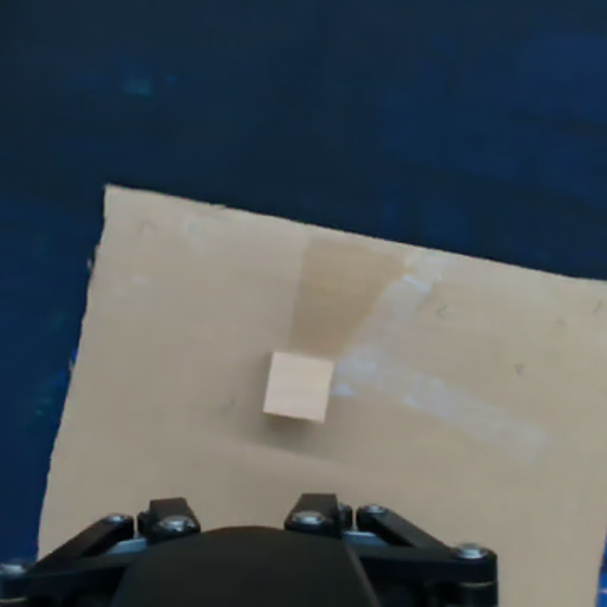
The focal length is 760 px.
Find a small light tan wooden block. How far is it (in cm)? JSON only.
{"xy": [299, 380], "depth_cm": 36.7}
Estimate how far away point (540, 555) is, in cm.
40.3
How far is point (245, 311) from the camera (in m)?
0.399
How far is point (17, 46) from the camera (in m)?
0.397
